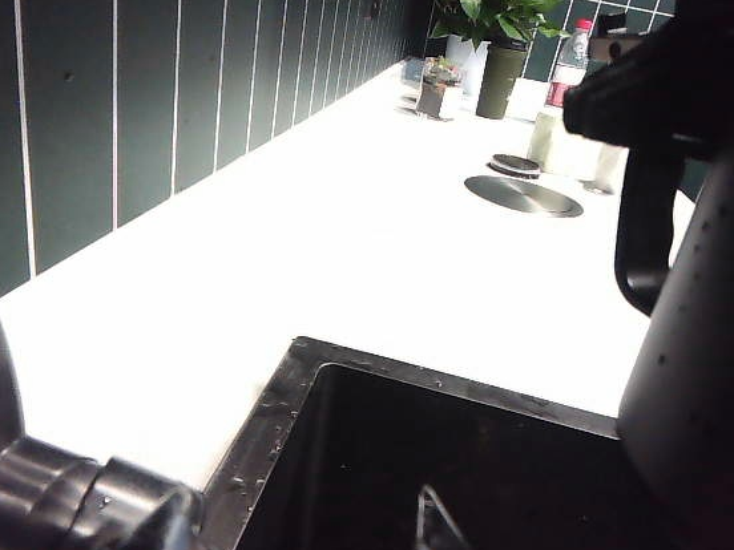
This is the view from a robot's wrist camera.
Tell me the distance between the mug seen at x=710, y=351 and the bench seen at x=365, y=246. approx 19.0 inches
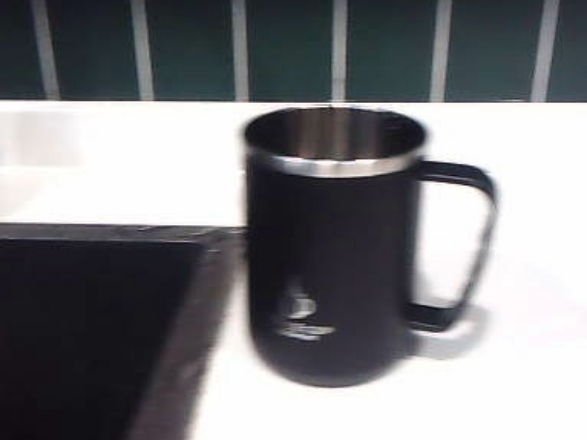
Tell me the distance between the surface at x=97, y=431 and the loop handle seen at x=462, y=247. approx 11.3 inches
